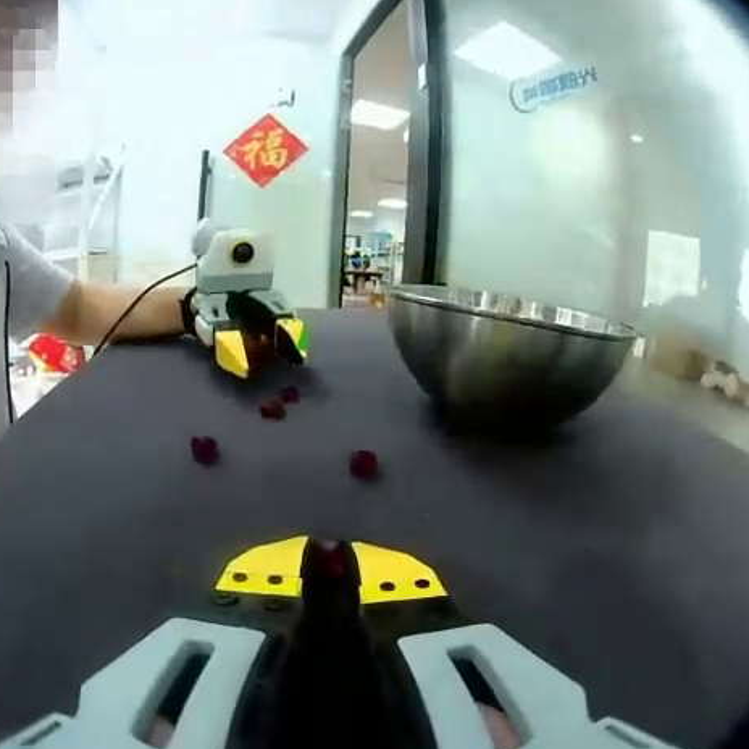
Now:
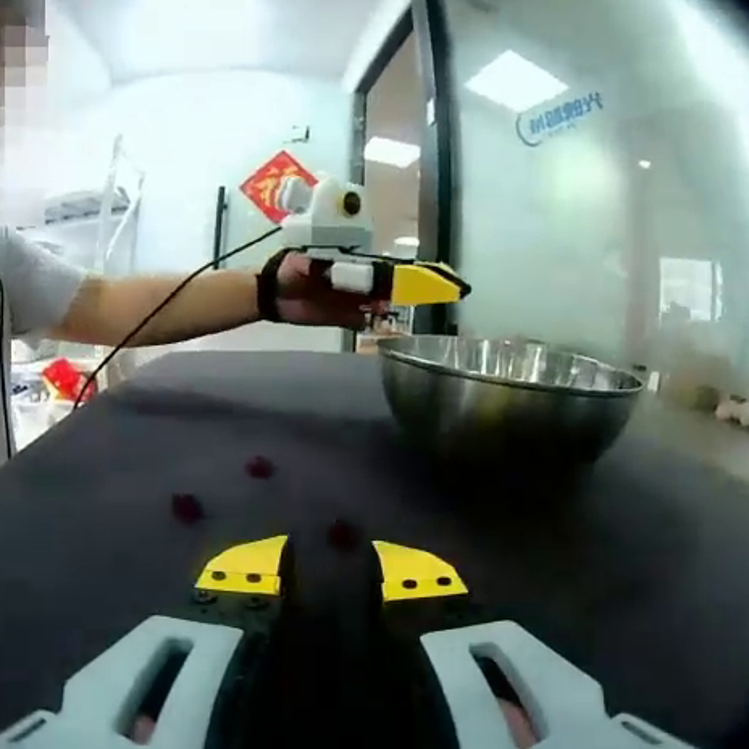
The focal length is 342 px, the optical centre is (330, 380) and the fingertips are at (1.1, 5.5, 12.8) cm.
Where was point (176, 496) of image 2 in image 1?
[196, 438]
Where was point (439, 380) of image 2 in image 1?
[449, 317]
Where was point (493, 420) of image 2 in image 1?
[499, 355]
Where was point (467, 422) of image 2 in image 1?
[475, 357]
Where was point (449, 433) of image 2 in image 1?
[458, 369]
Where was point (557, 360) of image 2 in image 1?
[554, 312]
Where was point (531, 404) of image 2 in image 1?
[535, 341]
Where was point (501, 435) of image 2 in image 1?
[507, 369]
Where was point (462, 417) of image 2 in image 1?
[471, 352]
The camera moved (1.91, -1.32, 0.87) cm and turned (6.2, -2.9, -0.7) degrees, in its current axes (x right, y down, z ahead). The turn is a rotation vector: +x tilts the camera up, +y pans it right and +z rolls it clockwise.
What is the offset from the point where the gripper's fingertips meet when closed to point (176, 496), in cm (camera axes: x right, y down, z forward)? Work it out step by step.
In image 1: (196, 438)
Lens distortion: too large to triangulate
Depth ≈ 16.9 cm
Right of the camera ≈ -8.6 cm
Down from the camera ≈ 6.5 cm
Offset = (right, down, depth) − fingertips = (-8.6, 6.5, 16.9) − (1.1, 5.5, 12.8) = (-9.7, 1.0, 4.1) cm
Between the fingers? no
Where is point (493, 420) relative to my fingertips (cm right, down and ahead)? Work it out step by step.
In image 1: (499, 355)
Lens distortion: too large to triangulate
Depth ≈ 15.1 cm
Right of the camera ≈ 7.9 cm
Down from the camera ≈ 1.9 cm
Offset = (right, down, depth) − fingertips = (7.9, 1.9, 15.1) − (1.1, 5.5, 12.8) = (6.8, -3.6, 2.3) cm
Between the fingers? no
